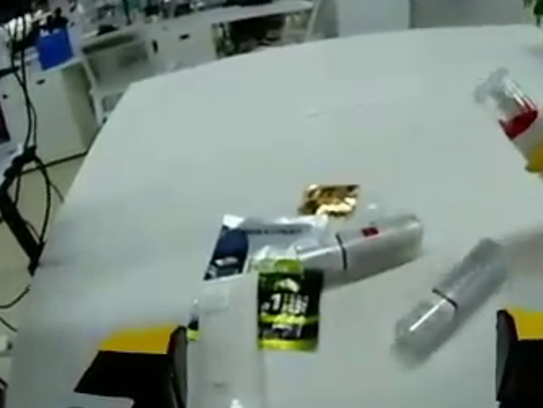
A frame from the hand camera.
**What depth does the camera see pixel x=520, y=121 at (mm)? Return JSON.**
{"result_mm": 233}

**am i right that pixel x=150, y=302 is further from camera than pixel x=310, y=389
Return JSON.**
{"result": true}

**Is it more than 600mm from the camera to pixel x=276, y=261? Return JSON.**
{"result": false}

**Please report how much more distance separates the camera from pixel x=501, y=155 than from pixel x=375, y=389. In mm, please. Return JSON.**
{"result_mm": 185}

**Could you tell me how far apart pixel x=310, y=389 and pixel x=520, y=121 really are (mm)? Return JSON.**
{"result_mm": 279}

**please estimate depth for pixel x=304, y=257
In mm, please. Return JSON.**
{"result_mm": 307}

